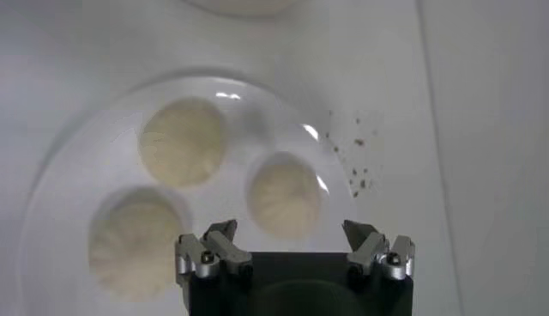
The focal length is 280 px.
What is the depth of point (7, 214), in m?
0.237
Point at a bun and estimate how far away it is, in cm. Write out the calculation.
Pixel: (284, 197)
Opposite edges: (284, 162), (284, 238)
Span in pixels = 238 - 162 = 76 px
True span: about 8.4 cm
Depth = focal length * true span / span in pixels = 280 * 8.4 / 76 = 30.9 cm
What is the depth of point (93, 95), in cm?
26.5
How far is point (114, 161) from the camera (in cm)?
26.3
